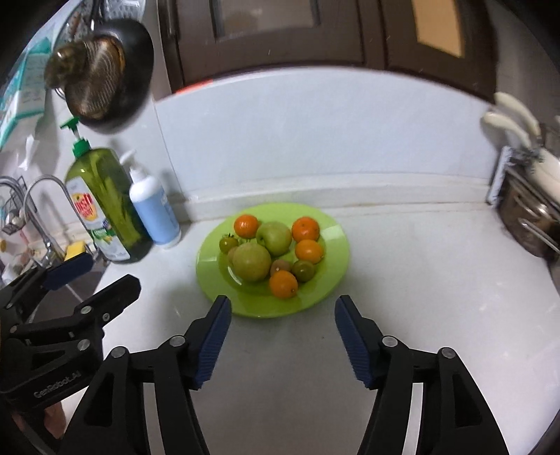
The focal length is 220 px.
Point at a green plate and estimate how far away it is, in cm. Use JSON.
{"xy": [251, 299], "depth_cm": 25.8}
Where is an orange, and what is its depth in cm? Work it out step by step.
Pixel: (282, 283)
Endpoints: (278, 271), (289, 298)
Size in the image = √((289 - 278)² + (298 - 271)²) = 29 px
Actual size ≈ 3.4 cm
Depth = focal length × actual size / size in the image = 220 × 3.4 / 29 = 25.8 cm
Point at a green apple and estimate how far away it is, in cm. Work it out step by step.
Pixel: (273, 234)
Endpoints: (261, 225), (288, 248)
Size in the image = √((288 - 261)² + (248 - 225)²) = 35 px
Actual size ≈ 5.0 cm
Depth = focal length × actual size / size in the image = 220 × 5.0 / 35 = 31.4 cm
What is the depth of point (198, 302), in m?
0.28
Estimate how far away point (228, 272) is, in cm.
30.1
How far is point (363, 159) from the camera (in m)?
0.35
